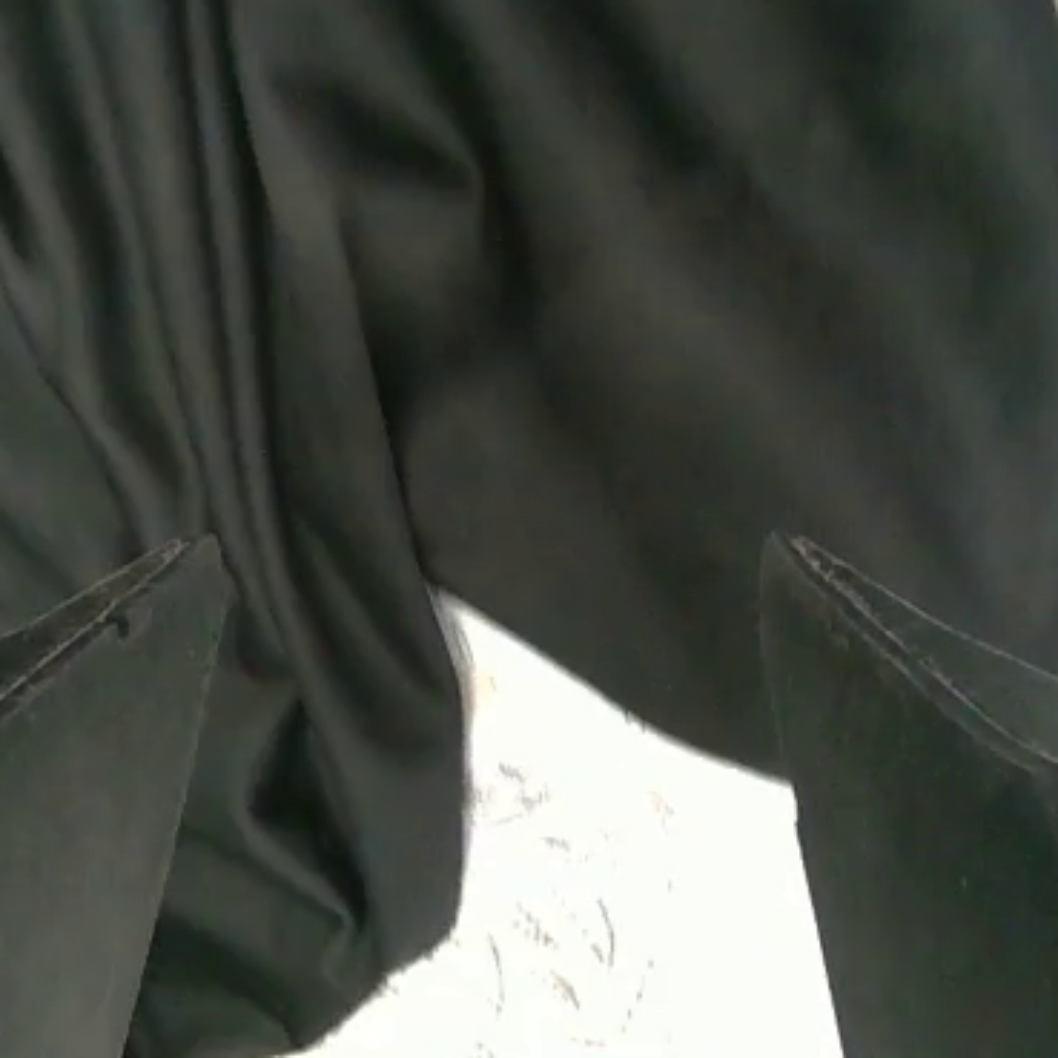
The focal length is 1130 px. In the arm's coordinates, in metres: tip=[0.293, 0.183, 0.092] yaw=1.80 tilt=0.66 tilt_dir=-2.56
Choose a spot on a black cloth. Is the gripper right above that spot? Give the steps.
Black cloth: pixel (500, 159)
Going straight down, the gripper lands at: (592, 420)
Offset right in the image ≈ -0.016 m
Offset up in the image ≈ 0.049 m
Image right, in the arm's axes = (cos(yaw), sin(yaw)) = (cos(1.80), sin(1.80)) = (-0.227, 0.974)
Image up, in the arm's axes = (-sin(yaw), cos(yaw)) = (-0.974, -0.227)
Move = offset right · image right + offset up · image up = -0.016 · (-0.227, 0.974) + 0.049 · (-0.974, -0.227) = (-0.044, -0.027) m
Target = tip + move = (0.293, 0.183) + (-0.044, -0.027) = (0.249, 0.156) m
Distance to move = √((-0.044)² + (-0.027)²) = 0.052 m
Lined up (within 0.02 m)? 0.052 ≥ 0.02, so no
